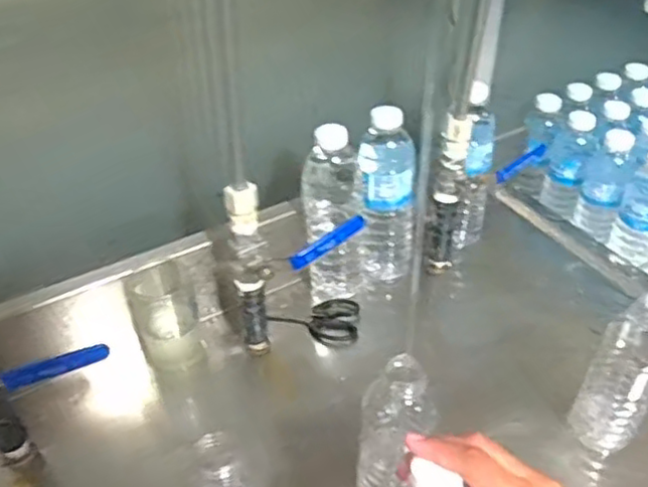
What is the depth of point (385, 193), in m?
0.73
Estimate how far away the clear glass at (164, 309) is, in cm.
70.0
